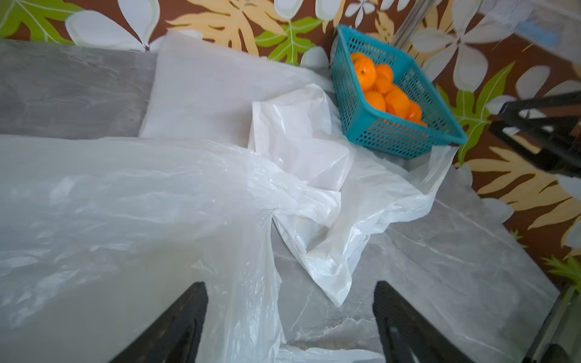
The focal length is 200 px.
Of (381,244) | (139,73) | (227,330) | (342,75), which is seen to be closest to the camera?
(227,330)

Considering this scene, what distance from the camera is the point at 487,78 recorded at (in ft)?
1.703

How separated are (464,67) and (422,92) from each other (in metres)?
0.152

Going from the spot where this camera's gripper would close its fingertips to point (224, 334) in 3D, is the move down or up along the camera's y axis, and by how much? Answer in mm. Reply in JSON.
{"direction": "down", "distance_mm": 90}

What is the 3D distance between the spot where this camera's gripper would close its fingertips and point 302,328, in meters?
0.185

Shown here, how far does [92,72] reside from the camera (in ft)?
1.107

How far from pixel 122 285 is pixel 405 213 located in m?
0.363

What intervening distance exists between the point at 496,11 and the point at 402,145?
0.300 meters

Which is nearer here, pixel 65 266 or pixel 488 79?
pixel 65 266

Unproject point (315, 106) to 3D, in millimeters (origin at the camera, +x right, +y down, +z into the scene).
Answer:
(45, -118, 353)

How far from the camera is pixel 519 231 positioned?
1.671 ft

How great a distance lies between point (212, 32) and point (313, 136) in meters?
0.358

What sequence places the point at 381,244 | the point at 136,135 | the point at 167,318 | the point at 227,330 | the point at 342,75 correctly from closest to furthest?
the point at 167,318 → the point at 227,330 → the point at 136,135 → the point at 381,244 → the point at 342,75

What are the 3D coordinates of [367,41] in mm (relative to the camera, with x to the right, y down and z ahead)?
(219, -364, 571)

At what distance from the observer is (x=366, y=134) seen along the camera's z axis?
1.369 feet

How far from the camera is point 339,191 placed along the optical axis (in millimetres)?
309

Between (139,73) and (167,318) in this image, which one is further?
(139,73)

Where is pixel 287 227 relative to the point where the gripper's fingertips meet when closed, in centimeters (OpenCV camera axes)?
(-0.3, 1.4, 19.3)

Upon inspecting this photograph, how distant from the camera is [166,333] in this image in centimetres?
6.6

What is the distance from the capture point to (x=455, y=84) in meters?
0.581

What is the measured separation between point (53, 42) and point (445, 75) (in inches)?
35.78

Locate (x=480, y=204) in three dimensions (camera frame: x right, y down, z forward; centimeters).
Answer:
(47.6, 5.9, 50.3)

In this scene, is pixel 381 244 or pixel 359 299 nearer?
pixel 359 299

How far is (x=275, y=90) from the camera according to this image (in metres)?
0.435

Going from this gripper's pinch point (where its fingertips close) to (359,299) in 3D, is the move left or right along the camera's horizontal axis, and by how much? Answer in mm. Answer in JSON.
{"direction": "right", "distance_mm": 96}

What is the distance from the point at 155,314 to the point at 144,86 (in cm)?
34.1

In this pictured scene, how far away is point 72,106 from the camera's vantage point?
29.5cm
